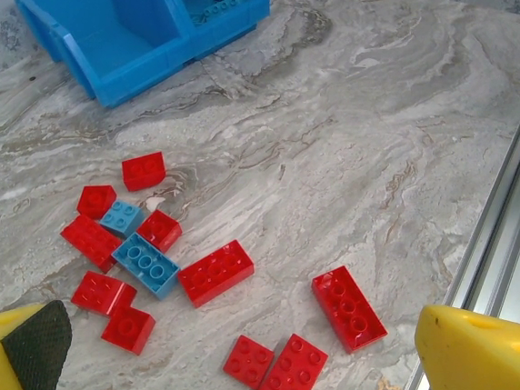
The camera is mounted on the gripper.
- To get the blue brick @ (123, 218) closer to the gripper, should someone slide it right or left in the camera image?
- right
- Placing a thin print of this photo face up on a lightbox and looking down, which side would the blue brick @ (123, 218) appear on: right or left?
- left
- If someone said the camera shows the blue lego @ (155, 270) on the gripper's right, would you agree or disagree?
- disagree
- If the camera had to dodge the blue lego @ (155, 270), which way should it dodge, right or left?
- right
